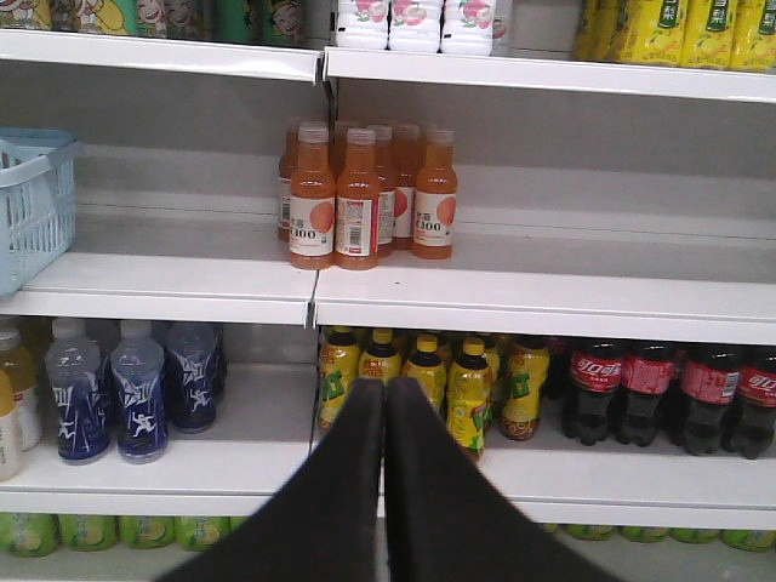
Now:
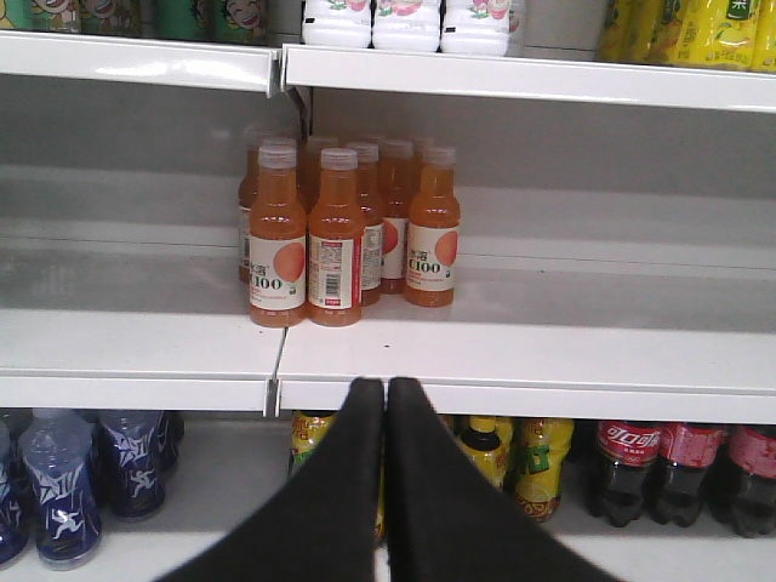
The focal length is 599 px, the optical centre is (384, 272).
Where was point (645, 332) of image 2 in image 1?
[606, 279]
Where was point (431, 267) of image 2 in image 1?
[433, 226]
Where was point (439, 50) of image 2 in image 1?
[439, 51]
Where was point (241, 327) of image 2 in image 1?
[283, 269]
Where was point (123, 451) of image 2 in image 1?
[186, 373]
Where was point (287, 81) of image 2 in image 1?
[328, 74]
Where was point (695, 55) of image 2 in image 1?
[636, 55]
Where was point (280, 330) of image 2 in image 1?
[314, 271]
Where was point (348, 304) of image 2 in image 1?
[367, 253]
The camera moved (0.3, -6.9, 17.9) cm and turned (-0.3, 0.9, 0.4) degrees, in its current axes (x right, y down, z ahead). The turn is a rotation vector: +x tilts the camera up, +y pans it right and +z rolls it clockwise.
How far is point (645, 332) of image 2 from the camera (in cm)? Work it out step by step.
Same point in image 1: (606, 279)
Lens distortion: small
Corrected for the turn = (606, 279) rotated by (0.3, -0.9, -0.4) degrees = (595, 274)
Disparity in y = 274 - 332 = -58 px
Pixels from centre = 274 - 272 = 2 px
Depth = (focal length · move down - pixels from centre · move ahead) / disparity = (599 · (-6.9) - 2 · 17.9) / (-58) = (-4133.1 - 35.8) / (-58) = -4168.9 / (-58) = 71.9 cm
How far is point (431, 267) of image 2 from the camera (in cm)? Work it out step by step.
Same point in image 1: (433, 226)
Lens distortion: small
Corrected for the turn = (433, 226) rotated by (0.3, -0.9, -0.4) degrees = (423, 223)
Disparity in y = 223 - 267 = -44 px
Pixels from centre = 223 - 272 = -49 px
Depth = (focal length · move down - pixels from centre · move ahead) / disparity = (599 · (-6.9) - (-49) · 17.9) / (-44) = (-4133.1 - (-877.1)) / (-44) = -3256 / (-44) = 74.0 cm
